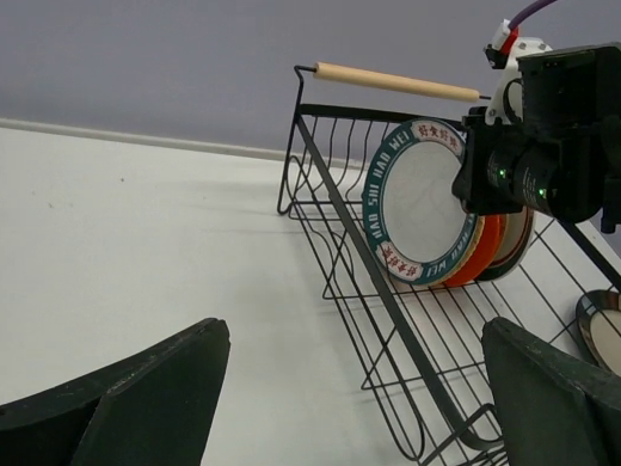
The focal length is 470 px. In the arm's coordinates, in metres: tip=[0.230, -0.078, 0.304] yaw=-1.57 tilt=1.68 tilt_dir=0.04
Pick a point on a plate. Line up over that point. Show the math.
Plate: at (422, 235)
Going straight down, the gripper lands: below the image
Error right in the image ~ 0.147 m
Error up in the image ~ 0.350 m
Image right, in the arm's axes = (cos(yaw), sin(yaw)) = (cos(-1.57), sin(-1.57)) = (0.001, -1.000)
Image up, in the arm's axes = (-sin(yaw), cos(yaw)) = (1.000, 0.001)
Move = error right * image right + error up * image up = 0.147 * (0.001, -1.000) + 0.350 * (1.000, 0.001) = (0.350, -0.147) m
New position = tip + move = (0.230, -0.078) + (0.350, -0.147) = (0.580, -0.225) m
Length of the move = sqrt(0.350**2 + (-0.147)**2) = 0.380 m
Already lined up (within 0.02 m)? 0.380 >= 0.02, so no
